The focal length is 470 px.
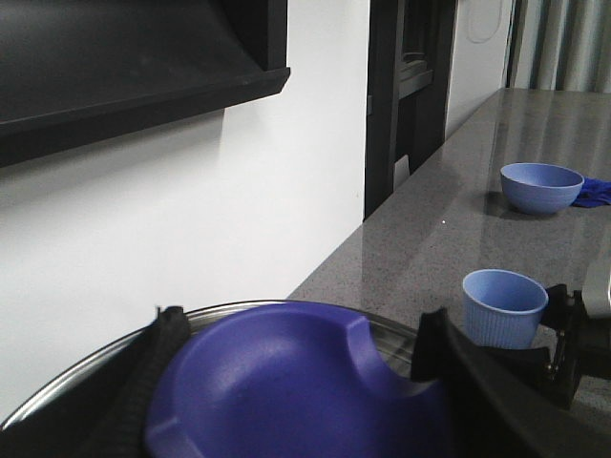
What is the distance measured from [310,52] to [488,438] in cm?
56.1

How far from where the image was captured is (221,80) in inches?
13.76

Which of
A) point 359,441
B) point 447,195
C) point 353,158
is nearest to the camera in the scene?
point 359,441

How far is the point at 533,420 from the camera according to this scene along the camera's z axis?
7.0cm

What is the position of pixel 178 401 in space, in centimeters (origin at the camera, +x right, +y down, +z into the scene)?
(-2.4, 3.6, 8.9)

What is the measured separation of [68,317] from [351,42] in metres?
0.52

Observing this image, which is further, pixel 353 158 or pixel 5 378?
pixel 353 158

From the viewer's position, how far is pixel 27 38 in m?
0.25

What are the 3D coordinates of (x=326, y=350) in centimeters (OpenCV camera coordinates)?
(0.5, 3.2, 10.8)

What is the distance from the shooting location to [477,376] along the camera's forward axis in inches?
3.25

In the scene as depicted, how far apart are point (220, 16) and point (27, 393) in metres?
0.31

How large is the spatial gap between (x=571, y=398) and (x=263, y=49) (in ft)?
1.33

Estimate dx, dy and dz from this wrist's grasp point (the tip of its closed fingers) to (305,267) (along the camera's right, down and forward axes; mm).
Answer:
(0, 52, 579)

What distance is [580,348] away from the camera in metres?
0.42

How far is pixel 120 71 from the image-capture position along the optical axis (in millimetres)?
285

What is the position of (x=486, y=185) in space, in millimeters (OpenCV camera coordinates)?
(397, -54, 1042)

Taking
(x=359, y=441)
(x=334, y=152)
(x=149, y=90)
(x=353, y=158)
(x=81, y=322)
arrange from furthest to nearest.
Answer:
(x=353, y=158)
(x=334, y=152)
(x=81, y=322)
(x=149, y=90)
(x=359, y=441)

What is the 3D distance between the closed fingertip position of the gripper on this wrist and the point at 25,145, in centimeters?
19.0

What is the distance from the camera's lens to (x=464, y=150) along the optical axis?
1303 millimetres

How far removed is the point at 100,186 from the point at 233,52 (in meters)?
0.15

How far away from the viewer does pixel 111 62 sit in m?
0.28

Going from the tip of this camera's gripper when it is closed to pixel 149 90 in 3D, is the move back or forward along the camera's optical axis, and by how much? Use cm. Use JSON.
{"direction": "forward", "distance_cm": 18.0}

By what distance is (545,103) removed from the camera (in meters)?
1.87

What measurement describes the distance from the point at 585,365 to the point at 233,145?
388 millimetres

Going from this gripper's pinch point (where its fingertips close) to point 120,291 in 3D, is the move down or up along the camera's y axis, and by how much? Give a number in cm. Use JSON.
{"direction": "down", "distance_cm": 3.3}

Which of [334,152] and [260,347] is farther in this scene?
[334,152]

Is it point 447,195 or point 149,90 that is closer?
point 149,90
